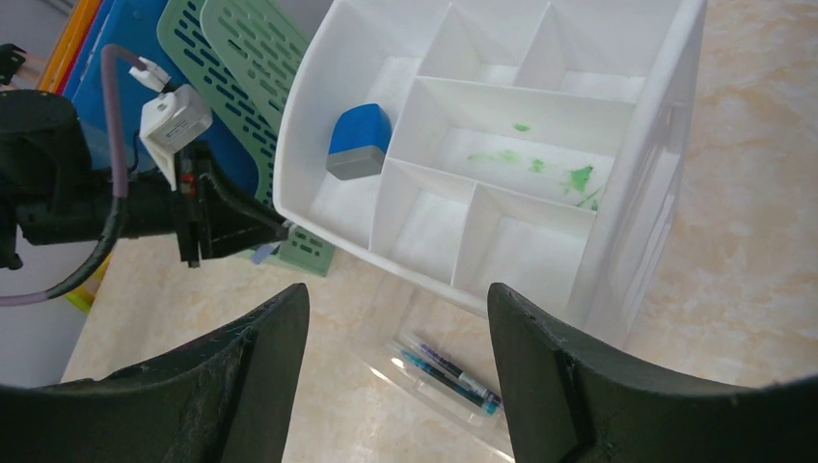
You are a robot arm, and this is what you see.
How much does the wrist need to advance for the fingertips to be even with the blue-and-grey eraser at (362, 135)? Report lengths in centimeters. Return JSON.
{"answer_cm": 16.8}

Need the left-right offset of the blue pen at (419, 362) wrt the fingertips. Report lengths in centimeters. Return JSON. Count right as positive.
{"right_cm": 1.5}

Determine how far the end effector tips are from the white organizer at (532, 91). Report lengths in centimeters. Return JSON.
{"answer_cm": 12.7}

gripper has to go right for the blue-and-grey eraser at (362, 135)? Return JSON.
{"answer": false}

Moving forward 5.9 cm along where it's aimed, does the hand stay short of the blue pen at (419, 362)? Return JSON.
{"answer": true}

